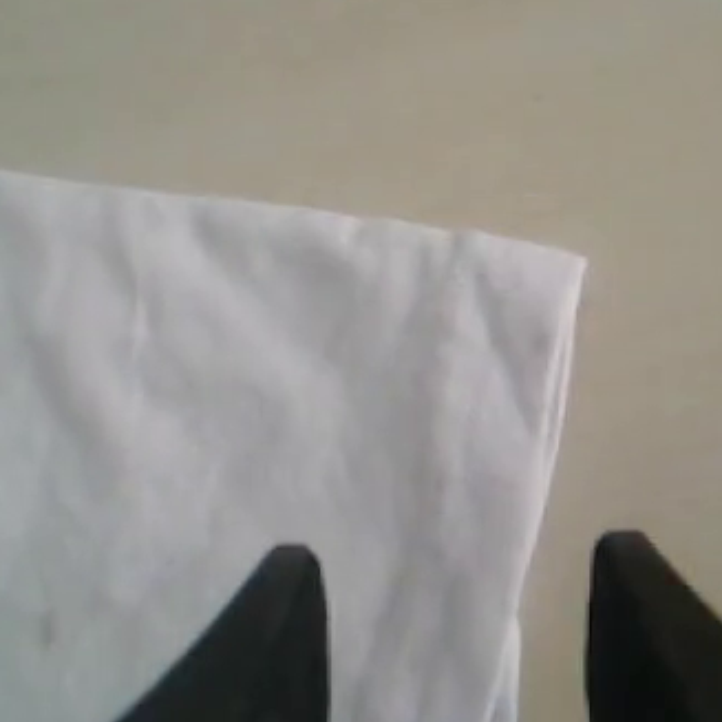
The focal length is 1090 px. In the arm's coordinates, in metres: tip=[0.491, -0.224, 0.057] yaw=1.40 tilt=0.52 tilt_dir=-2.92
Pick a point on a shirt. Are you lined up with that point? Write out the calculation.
Shirt: at (80, 418)
Spot straight below the gripper: (528, 570)
Error right in the image ≈ -0.083 m
Error up in the image ≈ 0.024 m
Image right, in the arm's axes = (cos(yaw), sin(yaw)) = (cos(1.40), sin(1.40)) = (0.170, 0.985)
Image up, in the arm's axes = (-sin(yaw), cos(yaw)) = (-0.985, 0.170)
Move = error right × image right + error up × image up = -0.083 × (0.170, 0.985) + 0.024 × (-0.985, 0.170) = (-0.038, -0.078) m
New position = tip + move = (0.491, -0.224) + (-0.038, -0.078) = (0.453, -0.302) m
Length of the move = √((-0.038)² + (-0.078)²) = 0.087 m
Lined up (within 0.02 m)? 0.087 ≥ 0.02, so no
